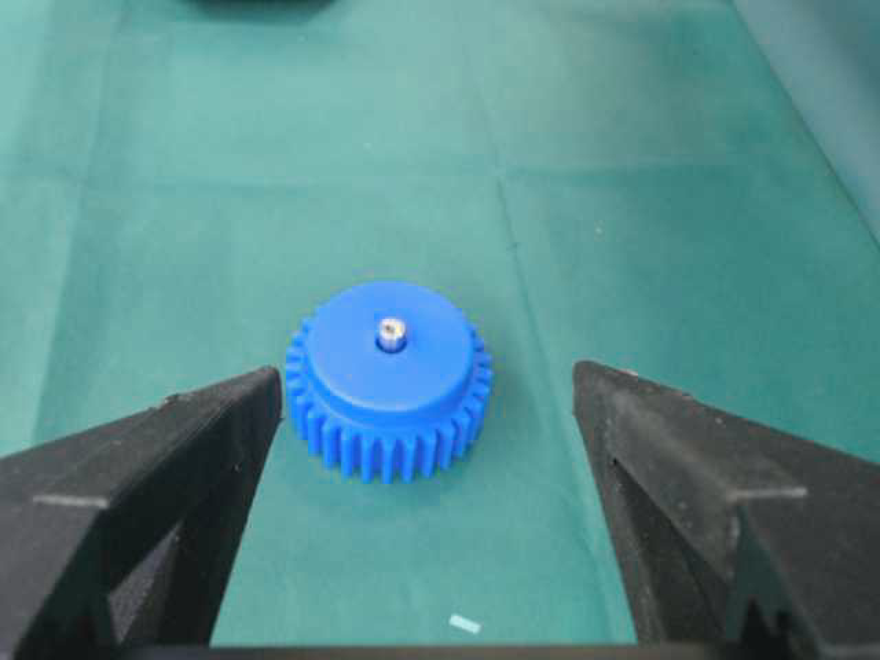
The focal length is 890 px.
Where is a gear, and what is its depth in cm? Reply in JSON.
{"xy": [389, 365], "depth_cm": 37.5}
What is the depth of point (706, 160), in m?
0.535
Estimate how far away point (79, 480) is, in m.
0.091
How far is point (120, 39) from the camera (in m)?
0.573
